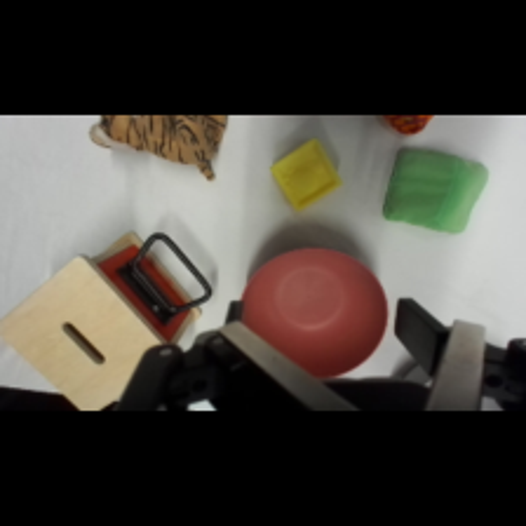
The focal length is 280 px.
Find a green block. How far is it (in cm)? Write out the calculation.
Pixel: (435, 191)
Edge pixels: (429, 225), (443, 157)
Size in pixels = √((443 - 429)² + (225 - 157)²) = 69 px
Physical size ≈ 7.1 cm
Depth = focal length · physical size / size in pixels = 280 · 7.1 / 69 = 28.8 cm
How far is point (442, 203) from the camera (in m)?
0.29
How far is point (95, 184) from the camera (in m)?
0.37
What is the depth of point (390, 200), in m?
0.33
